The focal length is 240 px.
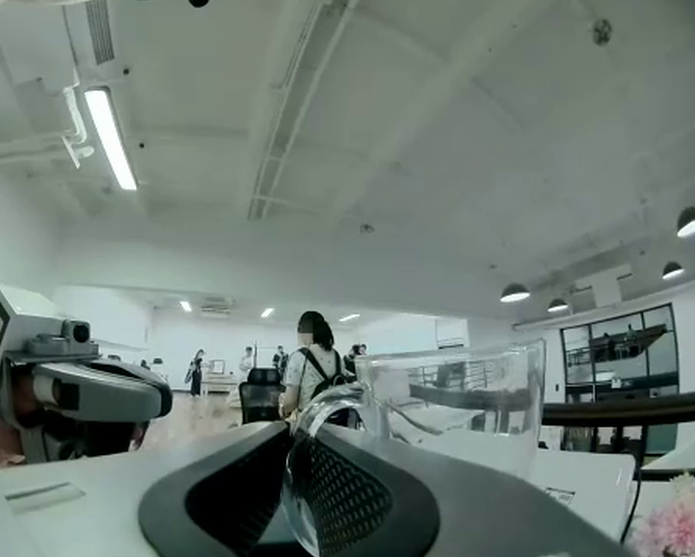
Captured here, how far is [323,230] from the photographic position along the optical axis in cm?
392.9

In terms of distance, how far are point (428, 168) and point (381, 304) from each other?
225.7cm

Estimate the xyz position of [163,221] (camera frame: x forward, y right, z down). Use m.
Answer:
(2.790, -2.618, -0.924)

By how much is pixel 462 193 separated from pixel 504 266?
9.553 ft

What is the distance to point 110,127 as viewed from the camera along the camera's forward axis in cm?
110.0

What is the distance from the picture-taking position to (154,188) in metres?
2.474

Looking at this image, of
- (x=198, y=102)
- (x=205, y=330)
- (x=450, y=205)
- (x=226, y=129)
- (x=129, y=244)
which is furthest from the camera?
(x=205, y=330)

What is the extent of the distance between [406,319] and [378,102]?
487.0cm

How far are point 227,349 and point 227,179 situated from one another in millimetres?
3804

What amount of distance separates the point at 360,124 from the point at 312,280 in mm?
2254

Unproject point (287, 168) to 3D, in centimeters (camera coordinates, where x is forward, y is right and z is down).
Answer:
(278.8, -70.7, -139.4)

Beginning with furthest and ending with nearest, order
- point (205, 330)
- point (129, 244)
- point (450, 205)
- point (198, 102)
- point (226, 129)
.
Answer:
1. point (205, 330)
2. point (450, 205)
3. point (129, 244)
4. point (226, 129)
5. point (198, 102)

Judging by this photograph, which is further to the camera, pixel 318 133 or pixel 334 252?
pixel 334 252

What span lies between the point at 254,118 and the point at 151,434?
4.380 metres

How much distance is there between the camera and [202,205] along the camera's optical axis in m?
3.047

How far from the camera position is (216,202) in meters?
3.059

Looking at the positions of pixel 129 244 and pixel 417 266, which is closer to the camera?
pixel 129 244

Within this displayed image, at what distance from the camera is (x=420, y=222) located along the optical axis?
4.137m

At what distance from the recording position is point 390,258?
4.433m

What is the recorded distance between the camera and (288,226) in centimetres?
368.2

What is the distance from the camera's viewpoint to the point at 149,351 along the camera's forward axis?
393.3cm

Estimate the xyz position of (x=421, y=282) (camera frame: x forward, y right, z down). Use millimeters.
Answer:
(4681, 1464, 61)

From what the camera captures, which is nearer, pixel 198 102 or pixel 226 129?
pixel 198 102
